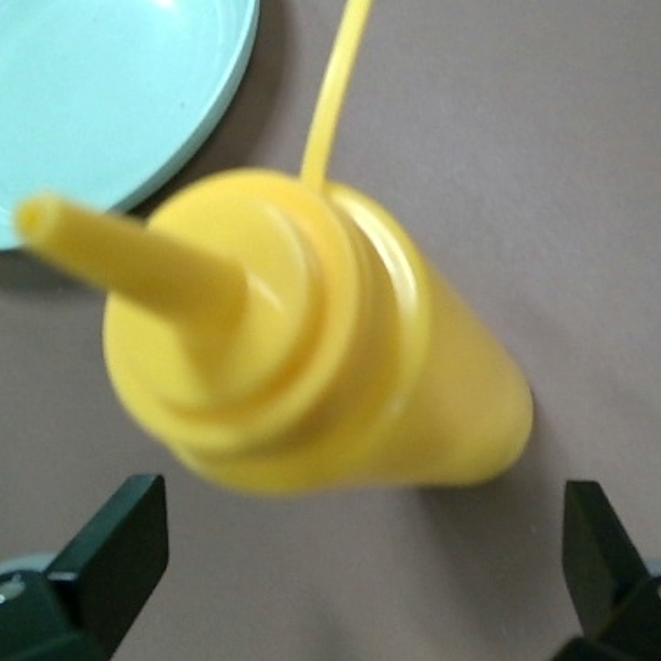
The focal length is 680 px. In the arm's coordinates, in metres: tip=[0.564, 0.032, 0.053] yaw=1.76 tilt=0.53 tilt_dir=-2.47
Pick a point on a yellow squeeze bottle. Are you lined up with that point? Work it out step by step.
Yellow squeeze bottle: at (290, 342)
Spot straight below the gripper: (429, 494)
Gap right in the image ≈ 0.021 m, after correcting for the viewing angle (in raw pixels, the point is left of the landing spot)
Gap up in the image ≈ 0.016 m
Image right, in the arm's axes = (cos(yaw), sin(yaw)) = (cos(1.76), sin(1.76)) = (-0.188, 0.982)
Image up, in the arm's axes = (-sin(yaw), cos(yaw)) = (-0.982, -0.188)
Move = gap right × image right + gap up × image up = 0.021 × (-0.188, 0.982) + 0.016 × (-0.982, -0.188) = (-0.020, 0.018) m
New position = tip + move = (0.564, 0.032) + (-0.020, 0.018) = (0.544, 0.050) m
Length of the move = √((-0.020)² + 0.018²) = 0.027 m
Lined up (within 0.02 m)? 0.027 ≥ 0.02, so no
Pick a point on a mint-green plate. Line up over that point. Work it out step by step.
Mint-green plate: at (67, 53)
Spot straight below the gripper: (429, 494)
Gap right in the image ≈ -0.172 m
Gap up in the image ≈ 0.200 m
Image right, in the arm's axes = (cos(yaw), sin(yaw)) = (cos(1.76), sin(1.76)) = (-0.188, 0.982)
Image up, in the arm's axes = (-sin(yaw), cos(yaw)) = (-0.982, -0.188)
Move = gap right × image right + gap up × image up = -0.172 × (-0.188, 0.982) + 0.200 × (-0.982, -0.188) = (-0.164, -0.207) m
New position = tip + move = (0.564, 0.032) + (-0.164, -0.207) = (0.400, -0.175) m
Length of the move = √((-0.164)² + (-0.207)²) = 0.264 m
Lined up before the move (within 0.02 m)? 0.264 ≥ 0.02, so no
